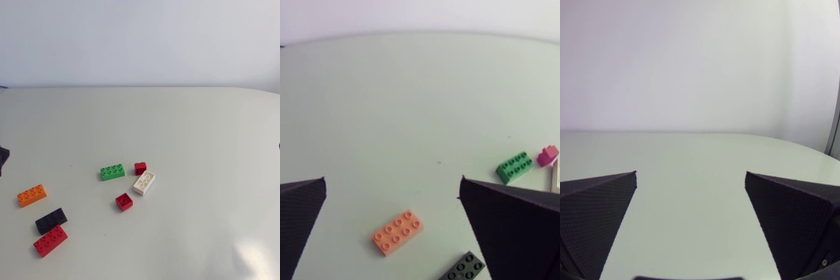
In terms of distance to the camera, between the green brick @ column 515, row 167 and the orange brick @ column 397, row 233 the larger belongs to the green brick.
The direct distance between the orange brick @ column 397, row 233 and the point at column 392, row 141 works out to 163 millimeters.
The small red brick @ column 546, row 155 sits 342 millimeters from the camera.
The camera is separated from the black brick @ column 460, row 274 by 231 millimeters.
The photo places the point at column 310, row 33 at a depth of 584 millimeters.
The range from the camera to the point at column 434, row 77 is 498 millimeters.
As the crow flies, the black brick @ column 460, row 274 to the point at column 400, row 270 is 76 millimeters.
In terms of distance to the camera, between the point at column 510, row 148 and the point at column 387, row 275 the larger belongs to the point at column 510, row 148.
